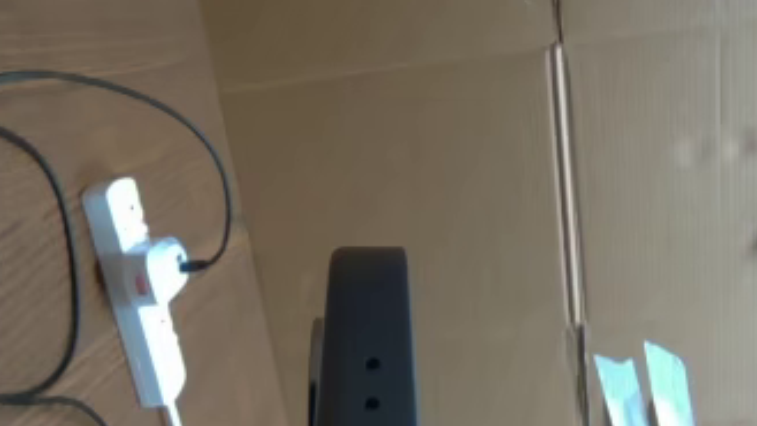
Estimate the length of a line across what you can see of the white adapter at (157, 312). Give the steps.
Actual size ≈ 20.3 cm
Edge pixels: (120, 178), (179, 389)
Size in the image = √((179 - 120)² + (389 - 178)²) = 219 px
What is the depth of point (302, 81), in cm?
97.0
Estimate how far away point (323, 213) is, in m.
1.023
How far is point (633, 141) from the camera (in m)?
0.950
